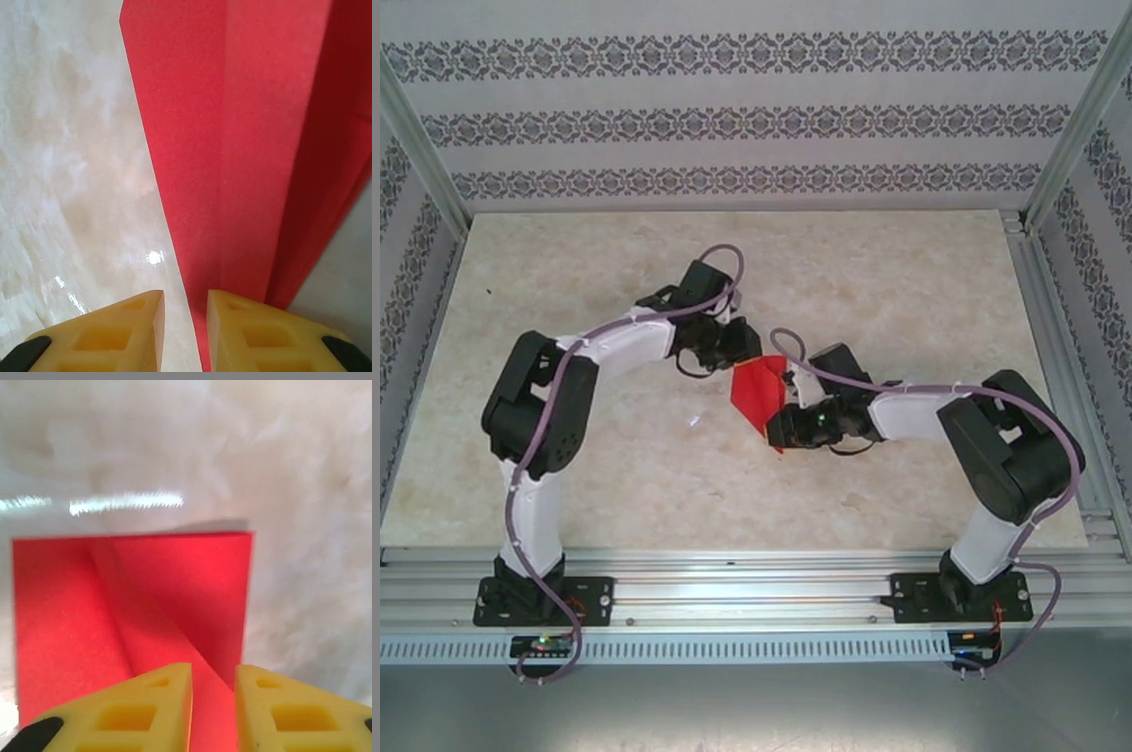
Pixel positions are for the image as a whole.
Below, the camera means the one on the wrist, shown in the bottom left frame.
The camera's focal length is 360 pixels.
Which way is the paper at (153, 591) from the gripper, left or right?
left
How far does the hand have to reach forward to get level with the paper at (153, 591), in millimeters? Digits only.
47
